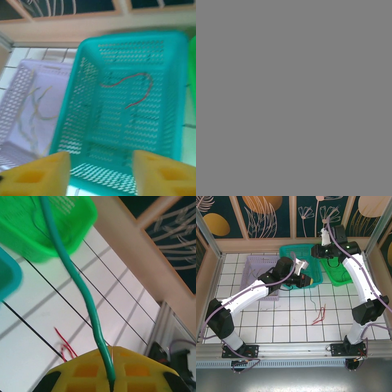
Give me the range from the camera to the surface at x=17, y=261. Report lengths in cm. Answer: 35.7 cm
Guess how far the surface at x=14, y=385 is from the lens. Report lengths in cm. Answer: 26.9 cm
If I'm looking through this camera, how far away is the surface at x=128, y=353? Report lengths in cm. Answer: 7.9 cm
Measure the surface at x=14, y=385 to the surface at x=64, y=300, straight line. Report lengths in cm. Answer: 18.6 cm
